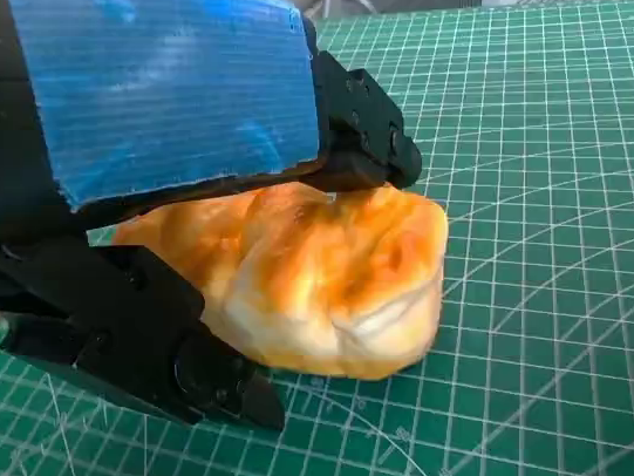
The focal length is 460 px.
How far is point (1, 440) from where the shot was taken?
0.151m

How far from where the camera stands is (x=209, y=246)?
0.404ft

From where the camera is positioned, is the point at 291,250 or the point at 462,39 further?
the point at 462,39

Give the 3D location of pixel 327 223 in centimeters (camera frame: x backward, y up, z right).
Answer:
(-11.9, 0.4, 0.3)

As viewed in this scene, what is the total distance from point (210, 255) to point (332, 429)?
2.39 inches

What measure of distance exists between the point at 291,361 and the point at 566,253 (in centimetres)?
10.0

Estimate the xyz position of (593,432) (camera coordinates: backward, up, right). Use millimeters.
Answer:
(-116, -50, 71)

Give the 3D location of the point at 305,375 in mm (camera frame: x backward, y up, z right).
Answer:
(-143, -43, -4)

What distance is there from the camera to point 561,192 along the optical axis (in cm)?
17.1

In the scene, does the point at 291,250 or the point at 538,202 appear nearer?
the point at 291,250

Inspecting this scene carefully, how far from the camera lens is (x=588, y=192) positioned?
0.551ft

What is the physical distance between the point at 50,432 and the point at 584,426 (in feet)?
0.528

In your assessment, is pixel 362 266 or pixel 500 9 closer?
pixel 362 266

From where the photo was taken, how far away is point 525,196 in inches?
6.81

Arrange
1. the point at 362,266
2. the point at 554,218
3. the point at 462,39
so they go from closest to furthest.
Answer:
1. the point at 362,266
2. the point at 554,218
3. the point at 462,39

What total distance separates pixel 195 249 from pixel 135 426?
6.5 cm

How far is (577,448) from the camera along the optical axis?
0.376 feet

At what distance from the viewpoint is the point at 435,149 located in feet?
0.660

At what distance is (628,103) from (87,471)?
0.810 feet

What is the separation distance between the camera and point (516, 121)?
0.203m

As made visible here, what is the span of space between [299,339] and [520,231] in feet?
0.316

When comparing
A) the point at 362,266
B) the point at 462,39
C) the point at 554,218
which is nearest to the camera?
the point at 362,266

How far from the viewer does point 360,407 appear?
133 mm
